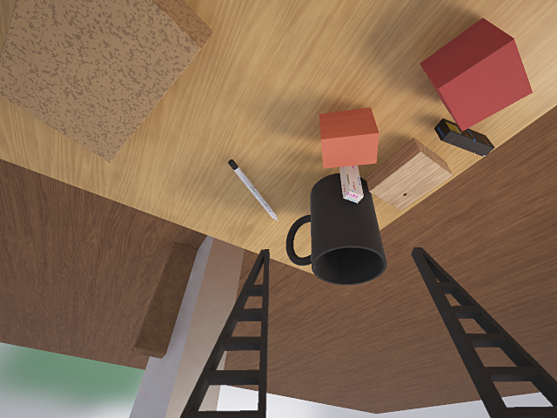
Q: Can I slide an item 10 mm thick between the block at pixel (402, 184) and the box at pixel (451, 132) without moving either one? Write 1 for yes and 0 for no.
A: 1
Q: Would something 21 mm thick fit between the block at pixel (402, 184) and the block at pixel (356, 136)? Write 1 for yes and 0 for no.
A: 1
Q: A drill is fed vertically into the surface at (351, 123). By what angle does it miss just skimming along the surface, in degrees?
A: Roughly 0°
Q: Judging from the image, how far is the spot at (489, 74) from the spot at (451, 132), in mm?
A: Roughly 72 mm
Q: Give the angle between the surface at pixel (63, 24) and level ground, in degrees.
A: Roughly 0°
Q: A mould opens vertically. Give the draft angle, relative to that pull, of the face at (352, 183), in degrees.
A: Roughly 0°
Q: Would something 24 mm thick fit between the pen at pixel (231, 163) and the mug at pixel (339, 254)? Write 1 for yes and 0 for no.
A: 1
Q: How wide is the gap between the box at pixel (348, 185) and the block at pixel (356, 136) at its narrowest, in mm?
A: Roughly 25 mm
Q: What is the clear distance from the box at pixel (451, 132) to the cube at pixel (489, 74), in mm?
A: Roughly 16 mm
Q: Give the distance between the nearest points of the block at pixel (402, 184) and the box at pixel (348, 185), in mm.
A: Roughly 22 mm
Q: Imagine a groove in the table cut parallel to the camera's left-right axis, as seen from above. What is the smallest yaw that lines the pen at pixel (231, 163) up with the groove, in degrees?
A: Roughly 62°
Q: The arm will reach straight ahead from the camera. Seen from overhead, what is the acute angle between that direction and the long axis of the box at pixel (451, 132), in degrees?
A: Roughly 74°
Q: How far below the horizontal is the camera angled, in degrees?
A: Roughly 43°
